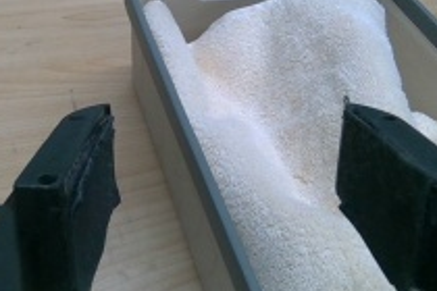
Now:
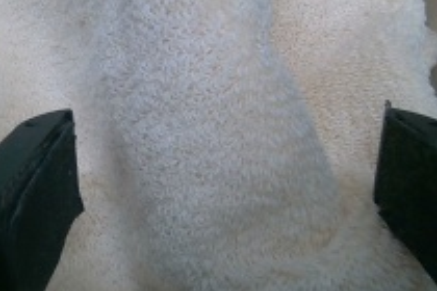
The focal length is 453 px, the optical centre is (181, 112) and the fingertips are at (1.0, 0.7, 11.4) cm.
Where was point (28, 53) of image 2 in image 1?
[246, 115]
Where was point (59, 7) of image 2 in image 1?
[272, 96]
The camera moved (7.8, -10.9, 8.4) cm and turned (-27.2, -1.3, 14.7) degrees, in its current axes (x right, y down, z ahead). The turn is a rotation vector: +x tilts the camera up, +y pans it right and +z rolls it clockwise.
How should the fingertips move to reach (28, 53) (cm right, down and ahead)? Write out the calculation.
Match in image 1: (246, 115)
Lens distortion: small
Corrected for the turn = (246, 115) rotated by (27.2, 1.3, -14.7) degrees = (234, -137)
Shift in x = 234 - 28 = 206 px
Pixels from centre = 234 - 181 = 53 px
Depth = (focal length * move right - pixels from centre * move ahead) / shift = (453 * 7.8 - 53 * 8.4) / 206 = (3533.4 - 445.2) / 206 = 3088.2 / 206 = 15.0 cm
Right of the camera = (x - centre x) * depth / focal length = (28 - 181) * 15.0 / 453 = -5.1 cm
Down from the camera = (y - centre y) * depth / focal length = (53 - 112) * 15.0 / 453 = -2.0 cm
Offset = (right, down, depth) - fingertips = (-5.1, -2.0, 15.0) - (1.0, 0.7, 11.4) = (-6.1, -2.7, 3.6) cm
If I closed now, would that point be between the fingertips? no
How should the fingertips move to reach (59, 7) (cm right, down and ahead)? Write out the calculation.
Match in image 1: (272, 96)
Lens distortion: small
Corrected for the turn = (272, 96) rotated by (27.2, 1.3, -14.7) degrees = (259, -170)
Shift in x = 259 - 59 = 200 px
Pixels from centre = 259 - 181 = 78 px
Depth = (focal length * move right - pixels from centre * move ahead) / shift = (453 * 7.8 - 78 * 8.4) / 200 = (3533.4 - 655.2) / 200 = 2878.2 / 200 = 14.4 cm
Right of the camera = (x - centre x) * depth / focal length = (59 - 181) * 14.4 / 453 = -3.9 cm
Down from the camera = (y - centre y) * depth / focal length = (7 - 112) * 14.4 / 453 = -3.3 cm
Offset = (right, down, depth) - fingertips = (-3.9, -3.3, 14.4) - (1.0, 0.7, 11.4) = (-4.9, -4.0, 3.0) cm
If I closed now, would that point be between the fingertips? no
